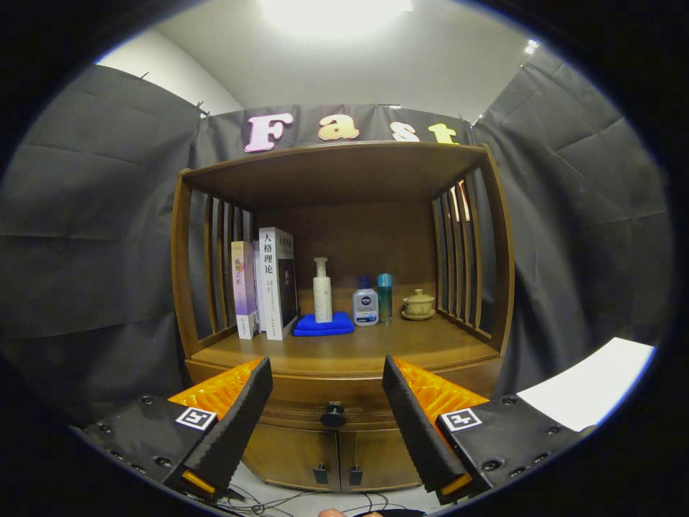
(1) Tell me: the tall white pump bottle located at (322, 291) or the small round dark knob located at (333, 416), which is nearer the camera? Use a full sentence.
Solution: Weighing the tall white pump bottle located at (322, 291) against the small round dark knob located at (333, 416) for camera distance, the nearer is the small round dark knob.
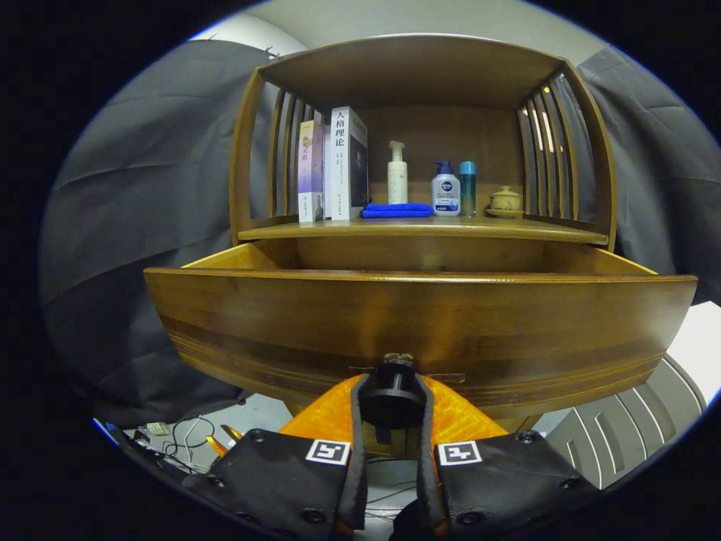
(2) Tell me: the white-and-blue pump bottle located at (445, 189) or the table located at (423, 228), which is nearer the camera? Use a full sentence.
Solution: Weighing the white-and-blue pump bottle located at (445, 189) against the table located at (423, 228) for camera distance, the nearer is the table.
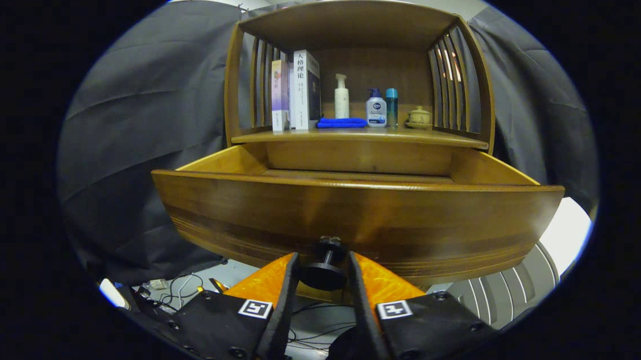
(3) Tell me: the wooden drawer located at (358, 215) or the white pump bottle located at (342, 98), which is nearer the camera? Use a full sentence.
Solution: Weighing the wooden drawer located at (358, 215) against the white pump bottle located at (342, 98) for camera distance, the nearer is the wooden drawer.
